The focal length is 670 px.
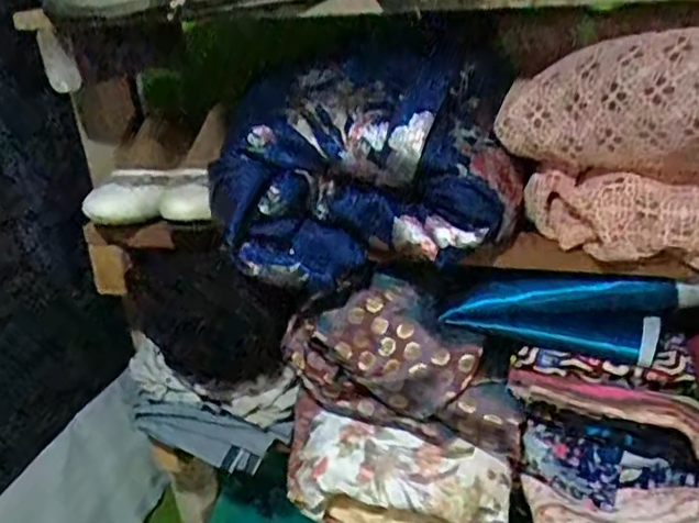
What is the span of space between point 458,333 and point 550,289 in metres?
0.091

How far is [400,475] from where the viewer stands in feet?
1.975

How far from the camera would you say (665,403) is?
0.590m

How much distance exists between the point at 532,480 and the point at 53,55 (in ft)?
1.985

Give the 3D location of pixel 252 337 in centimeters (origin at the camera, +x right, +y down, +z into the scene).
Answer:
(-10.1, 7.9, 69.2)

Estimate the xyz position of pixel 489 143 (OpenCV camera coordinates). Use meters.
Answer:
(0.121, -0.102, 0.576)

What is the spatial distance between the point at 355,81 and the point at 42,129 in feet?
1.184

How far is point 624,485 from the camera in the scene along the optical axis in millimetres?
622

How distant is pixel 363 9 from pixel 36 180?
407mm

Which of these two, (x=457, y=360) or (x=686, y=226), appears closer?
(x=686, y=226)

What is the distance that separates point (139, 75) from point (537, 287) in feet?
1.479

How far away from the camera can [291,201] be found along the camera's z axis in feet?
1.873

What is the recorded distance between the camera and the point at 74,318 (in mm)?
777

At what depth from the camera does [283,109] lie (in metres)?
0.561

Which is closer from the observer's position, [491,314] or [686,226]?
[686,226]

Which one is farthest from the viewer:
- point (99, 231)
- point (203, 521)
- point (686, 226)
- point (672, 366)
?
point (203, 521)

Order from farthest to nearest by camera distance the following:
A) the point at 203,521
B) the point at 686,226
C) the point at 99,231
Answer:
the point at 203,521 > the point at 99,231 > the point at 686,226

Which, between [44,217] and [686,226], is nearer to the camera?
[686,226]

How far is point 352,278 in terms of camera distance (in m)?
0.633

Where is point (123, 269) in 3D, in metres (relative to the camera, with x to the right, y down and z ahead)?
(-0.239, 0.009, 0.706)

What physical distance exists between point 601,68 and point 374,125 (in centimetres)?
19.1

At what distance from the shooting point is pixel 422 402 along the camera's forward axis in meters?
0.605

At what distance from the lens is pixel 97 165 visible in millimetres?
759
